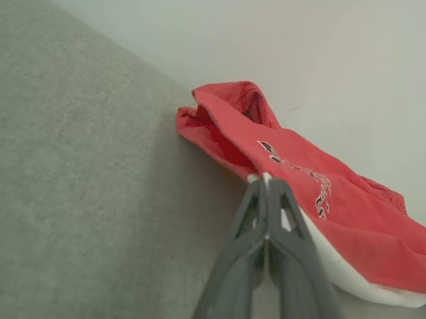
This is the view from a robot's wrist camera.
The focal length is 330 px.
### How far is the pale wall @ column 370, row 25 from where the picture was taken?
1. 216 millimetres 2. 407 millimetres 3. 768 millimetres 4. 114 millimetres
2

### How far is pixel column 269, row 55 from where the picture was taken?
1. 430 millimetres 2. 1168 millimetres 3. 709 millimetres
1

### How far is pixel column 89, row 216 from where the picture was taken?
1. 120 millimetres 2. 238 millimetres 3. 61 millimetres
1

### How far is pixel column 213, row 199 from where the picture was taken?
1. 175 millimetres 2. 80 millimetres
1

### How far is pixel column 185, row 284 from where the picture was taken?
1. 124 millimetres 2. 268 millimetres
1

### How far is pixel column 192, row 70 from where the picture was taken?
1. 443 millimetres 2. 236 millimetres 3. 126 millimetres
1

